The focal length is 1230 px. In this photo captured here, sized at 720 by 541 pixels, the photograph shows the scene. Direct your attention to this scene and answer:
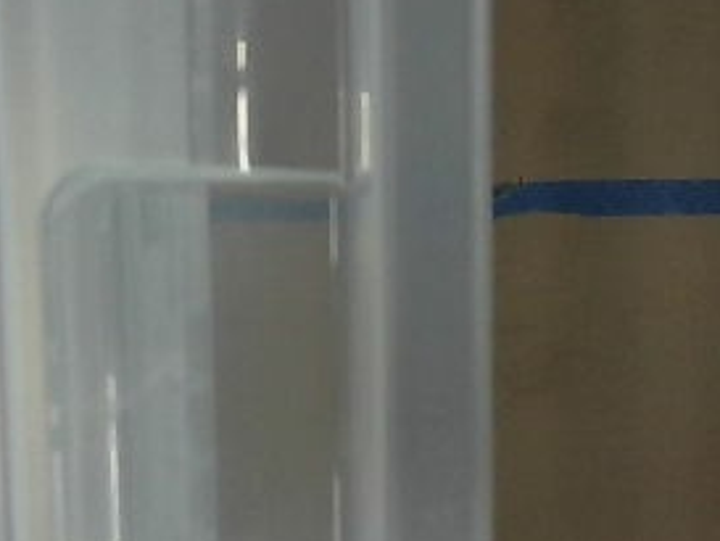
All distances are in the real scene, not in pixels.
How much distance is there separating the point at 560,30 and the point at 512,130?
0.030m

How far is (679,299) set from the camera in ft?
1.127

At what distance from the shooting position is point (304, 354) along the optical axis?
1.141 feet

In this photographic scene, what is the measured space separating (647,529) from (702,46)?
0.139 meters

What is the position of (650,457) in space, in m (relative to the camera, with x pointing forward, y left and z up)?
(0.355, -0.083, -0.053)

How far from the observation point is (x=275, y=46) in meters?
0.327

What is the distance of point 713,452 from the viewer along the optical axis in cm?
35.4

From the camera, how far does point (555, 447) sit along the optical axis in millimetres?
354

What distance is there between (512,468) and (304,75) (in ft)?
0.414

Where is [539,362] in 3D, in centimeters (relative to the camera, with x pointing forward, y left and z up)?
(34.8, -5.0, -2.6)

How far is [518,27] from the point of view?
0.325 m

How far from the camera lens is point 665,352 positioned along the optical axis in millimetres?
347

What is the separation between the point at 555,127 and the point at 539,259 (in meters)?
0.037

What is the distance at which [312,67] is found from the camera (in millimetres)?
328

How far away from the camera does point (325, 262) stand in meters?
0.341

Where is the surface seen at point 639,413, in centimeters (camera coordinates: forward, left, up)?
(35.2, -7.9, -4.0)

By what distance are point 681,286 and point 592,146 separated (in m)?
0.047
